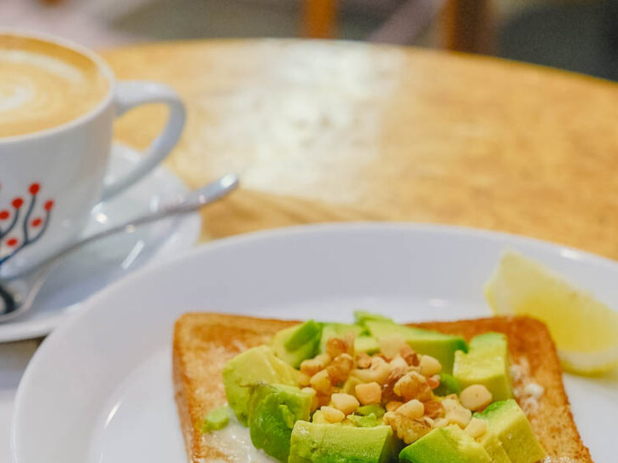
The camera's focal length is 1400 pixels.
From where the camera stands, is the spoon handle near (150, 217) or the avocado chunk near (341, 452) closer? avocado chunk
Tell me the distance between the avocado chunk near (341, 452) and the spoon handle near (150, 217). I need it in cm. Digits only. 16.2
